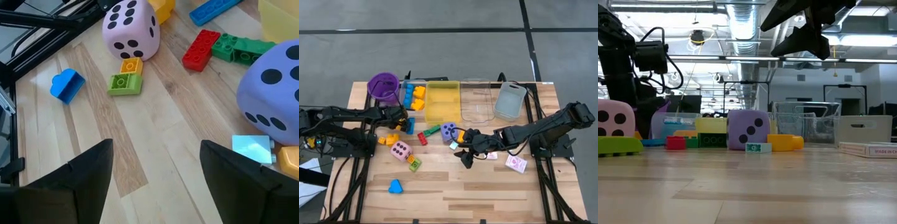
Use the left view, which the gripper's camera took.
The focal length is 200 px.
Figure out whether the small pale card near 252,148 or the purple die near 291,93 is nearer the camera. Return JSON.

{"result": "purple die"}

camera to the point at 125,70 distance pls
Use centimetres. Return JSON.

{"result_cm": 36.1}

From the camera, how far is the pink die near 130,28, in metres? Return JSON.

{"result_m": 0.307}

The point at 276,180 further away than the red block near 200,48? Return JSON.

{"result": false}

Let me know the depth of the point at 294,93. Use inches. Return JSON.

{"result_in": 7.2}

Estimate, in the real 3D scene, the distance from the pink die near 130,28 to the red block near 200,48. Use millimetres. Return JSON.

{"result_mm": 111}

